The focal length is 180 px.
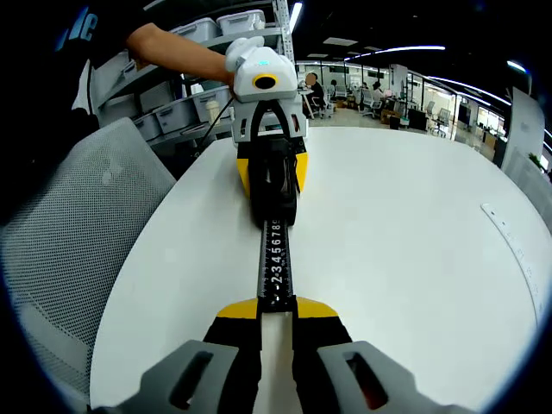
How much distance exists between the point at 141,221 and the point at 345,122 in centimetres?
411.0

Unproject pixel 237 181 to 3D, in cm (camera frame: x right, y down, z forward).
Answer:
(-6.8, -5.1, 28.8)

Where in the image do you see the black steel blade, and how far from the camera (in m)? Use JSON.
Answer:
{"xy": [274, 255], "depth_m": 0.154}

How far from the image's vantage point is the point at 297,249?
0.559ft

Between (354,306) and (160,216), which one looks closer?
(354,306)

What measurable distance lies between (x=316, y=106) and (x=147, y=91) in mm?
3466

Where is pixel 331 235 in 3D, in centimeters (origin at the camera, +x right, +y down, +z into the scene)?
(5.3, 2.2, 17.9)

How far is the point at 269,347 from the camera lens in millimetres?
102

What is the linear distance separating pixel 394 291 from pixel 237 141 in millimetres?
236

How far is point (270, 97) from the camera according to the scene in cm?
18.9

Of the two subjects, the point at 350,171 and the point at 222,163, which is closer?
the point at 350,171

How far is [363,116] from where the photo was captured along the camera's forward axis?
13.209 feet

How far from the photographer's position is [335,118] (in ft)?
12.333

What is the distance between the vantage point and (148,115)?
40.22 inches

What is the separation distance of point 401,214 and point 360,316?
0.141 m

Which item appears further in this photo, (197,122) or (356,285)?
(197,122)

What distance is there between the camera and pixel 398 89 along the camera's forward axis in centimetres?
359.8

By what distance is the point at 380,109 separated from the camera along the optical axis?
11.731 feet
